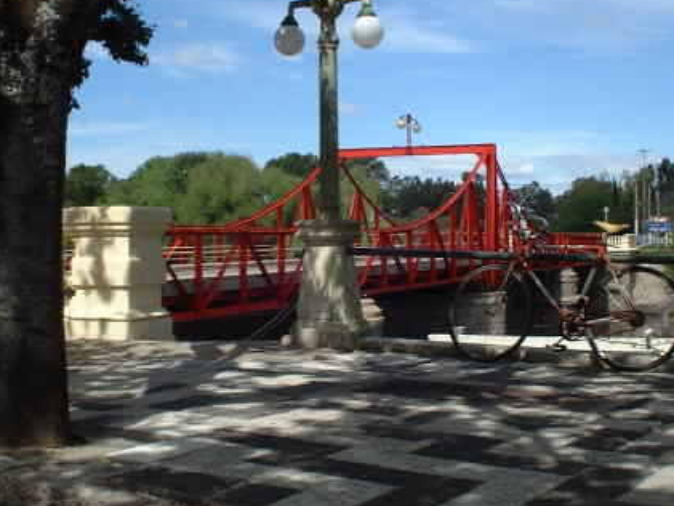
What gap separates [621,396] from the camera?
5.49 metres

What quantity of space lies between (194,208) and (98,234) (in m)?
64.3

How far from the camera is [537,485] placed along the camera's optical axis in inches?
140

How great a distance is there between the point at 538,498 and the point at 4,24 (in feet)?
9.39

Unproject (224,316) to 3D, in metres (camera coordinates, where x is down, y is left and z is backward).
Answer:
(1.00, 1.78, -15.72)

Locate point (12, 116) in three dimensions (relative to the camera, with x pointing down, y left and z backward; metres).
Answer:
(-0.58, 1.36, -4.14)

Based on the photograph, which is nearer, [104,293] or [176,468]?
[176,468]

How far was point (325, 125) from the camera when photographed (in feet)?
27.0

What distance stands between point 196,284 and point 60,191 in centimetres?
1011

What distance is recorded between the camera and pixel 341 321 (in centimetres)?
775

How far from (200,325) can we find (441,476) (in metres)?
13.3

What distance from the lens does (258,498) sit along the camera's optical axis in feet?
11.3

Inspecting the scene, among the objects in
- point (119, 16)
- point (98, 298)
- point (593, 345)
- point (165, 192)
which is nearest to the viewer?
point (593, 345)

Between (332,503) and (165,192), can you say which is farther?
(165,192)

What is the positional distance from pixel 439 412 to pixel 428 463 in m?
1.11

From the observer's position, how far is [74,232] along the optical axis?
9091mm

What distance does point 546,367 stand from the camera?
6.69 meters

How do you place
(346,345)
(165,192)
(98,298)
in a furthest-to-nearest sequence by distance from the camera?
(165,192)
(98,298)
(346,345)

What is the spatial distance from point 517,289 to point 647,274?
923mm

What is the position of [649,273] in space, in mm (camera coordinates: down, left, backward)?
(133, -2069, -6506)

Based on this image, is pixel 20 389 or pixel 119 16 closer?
pixel 20 389

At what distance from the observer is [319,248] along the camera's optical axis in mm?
7901

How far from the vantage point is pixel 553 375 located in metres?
6.27
